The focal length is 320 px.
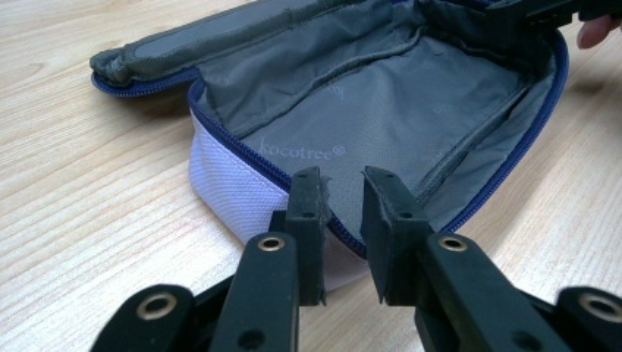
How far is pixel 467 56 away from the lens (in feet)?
0.767

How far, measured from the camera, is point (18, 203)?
5.74 inches

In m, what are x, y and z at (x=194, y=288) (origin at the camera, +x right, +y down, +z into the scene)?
(-0.047, 0.045, 0.127)

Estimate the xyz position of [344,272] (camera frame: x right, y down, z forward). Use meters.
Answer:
(0.010, 0.031, 0.102)

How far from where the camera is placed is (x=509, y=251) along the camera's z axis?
0.145 metres

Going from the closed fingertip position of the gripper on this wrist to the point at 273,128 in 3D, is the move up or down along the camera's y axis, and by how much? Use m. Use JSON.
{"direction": "up", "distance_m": 0.035}

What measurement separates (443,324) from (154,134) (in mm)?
170

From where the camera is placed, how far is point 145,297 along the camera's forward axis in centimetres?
5.7

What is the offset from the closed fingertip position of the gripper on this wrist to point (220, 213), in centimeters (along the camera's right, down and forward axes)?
(-5.0, 0.9, 2.8)

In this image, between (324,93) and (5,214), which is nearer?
(5,214)

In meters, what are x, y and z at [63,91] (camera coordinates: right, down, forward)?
(-0.153, -0.053, 0.196)

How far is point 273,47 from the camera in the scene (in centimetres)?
18.9

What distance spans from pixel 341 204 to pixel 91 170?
12.6 cm

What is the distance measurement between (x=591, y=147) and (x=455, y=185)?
0.106 metres

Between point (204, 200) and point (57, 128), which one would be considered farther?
point (57, 128)

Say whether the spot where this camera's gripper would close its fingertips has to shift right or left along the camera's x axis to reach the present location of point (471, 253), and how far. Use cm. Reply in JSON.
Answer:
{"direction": "right", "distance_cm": 2.4}

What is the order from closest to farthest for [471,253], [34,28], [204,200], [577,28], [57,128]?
1. [471,253]
2. [204,200]
3. [57,128]
4. [34,28]
5. [577,28]

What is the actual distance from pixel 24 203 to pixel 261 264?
14.8 centimetres

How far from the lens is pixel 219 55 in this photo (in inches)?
6.92

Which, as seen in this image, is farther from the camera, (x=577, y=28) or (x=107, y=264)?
(x=577, y=28)

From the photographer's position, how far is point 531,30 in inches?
7.21

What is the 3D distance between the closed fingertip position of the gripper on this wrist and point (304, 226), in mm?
41

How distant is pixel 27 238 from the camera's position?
13.5cm

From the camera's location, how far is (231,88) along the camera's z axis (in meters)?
0.176

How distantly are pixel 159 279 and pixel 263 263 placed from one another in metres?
0.087

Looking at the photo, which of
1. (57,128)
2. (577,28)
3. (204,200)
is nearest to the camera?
(204,200)

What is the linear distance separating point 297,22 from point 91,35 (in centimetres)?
16.0
